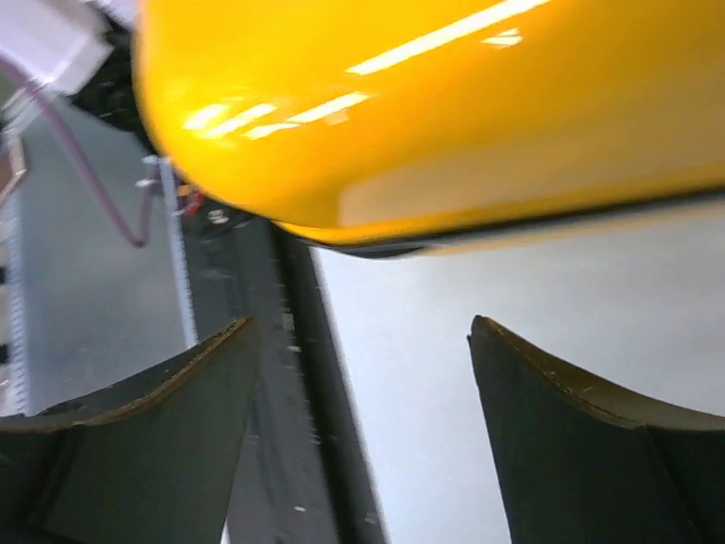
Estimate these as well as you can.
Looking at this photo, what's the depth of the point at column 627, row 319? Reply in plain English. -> Along the camera's viewing axis, the point at column 627, row 319 is 26.7 cm out.
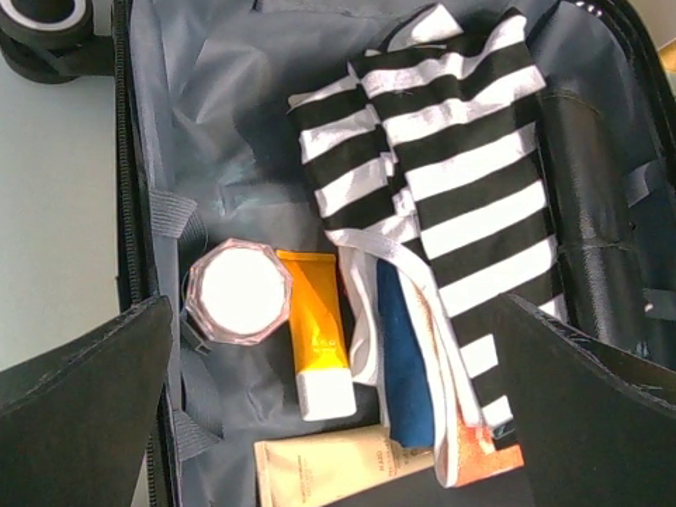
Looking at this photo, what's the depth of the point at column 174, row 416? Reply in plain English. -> Along the camera's viewing axis, the point at column 174, row 416 is 26.1 cm out.
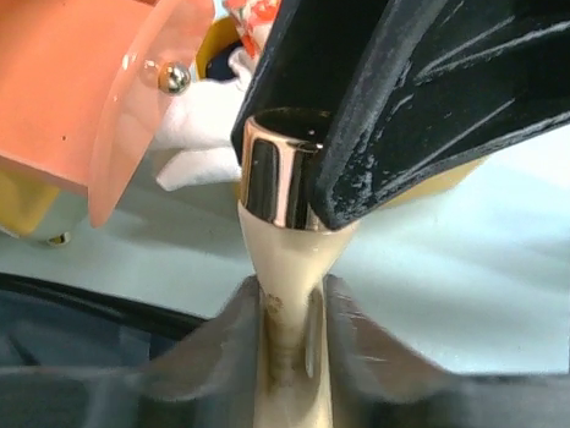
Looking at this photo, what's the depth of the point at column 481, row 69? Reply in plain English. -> Along the camera's viewing axis, the point at column 481, row 69 is 10.9 cm out.
